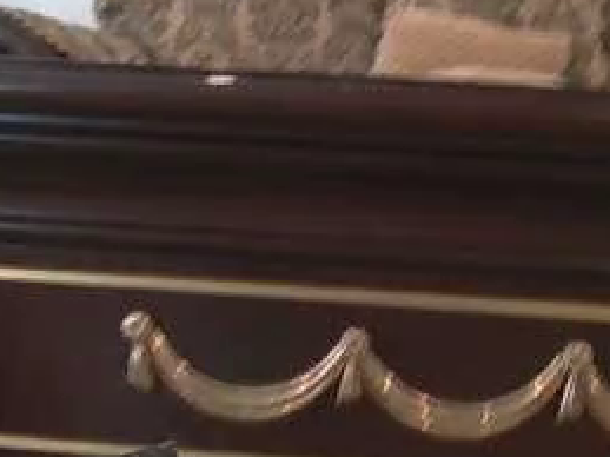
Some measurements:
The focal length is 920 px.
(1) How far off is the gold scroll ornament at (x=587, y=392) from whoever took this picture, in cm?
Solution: 45 centimetres or so.
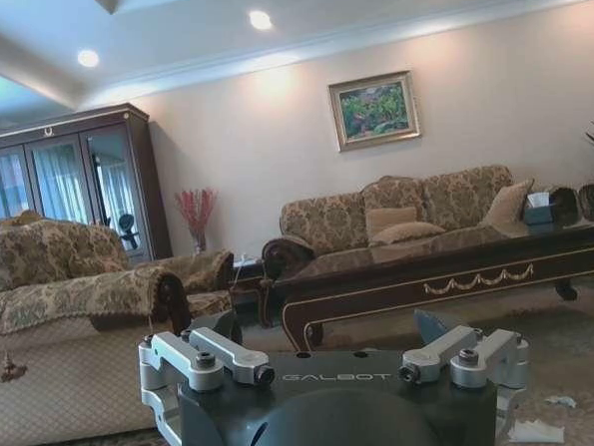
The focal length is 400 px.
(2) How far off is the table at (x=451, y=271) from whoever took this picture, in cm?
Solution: 162 centimetres or so.
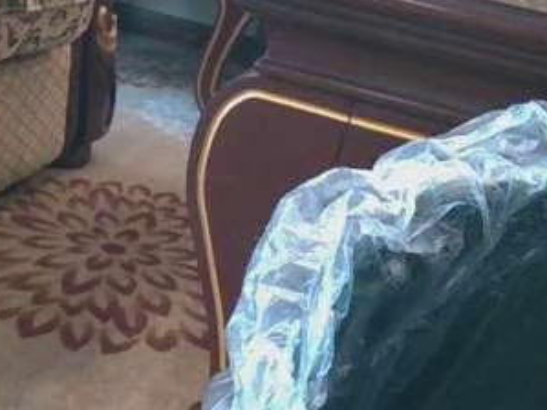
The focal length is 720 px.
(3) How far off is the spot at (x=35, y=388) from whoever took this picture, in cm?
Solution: 81 centimetres or so.
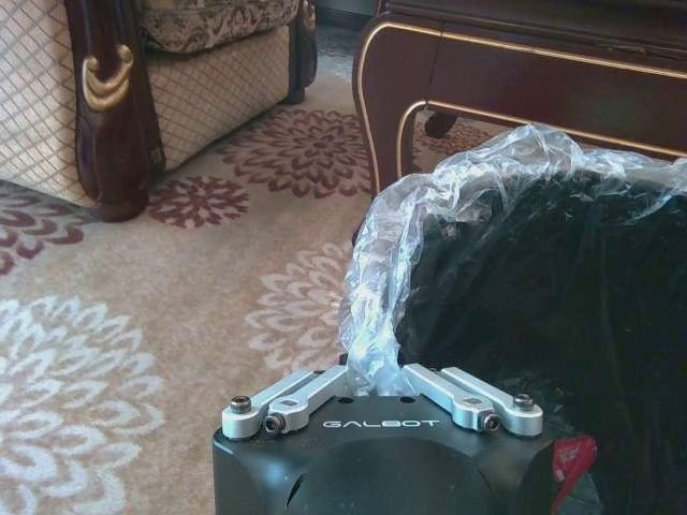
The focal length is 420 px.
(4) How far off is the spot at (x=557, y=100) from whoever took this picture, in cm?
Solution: 57 centimetres or so.
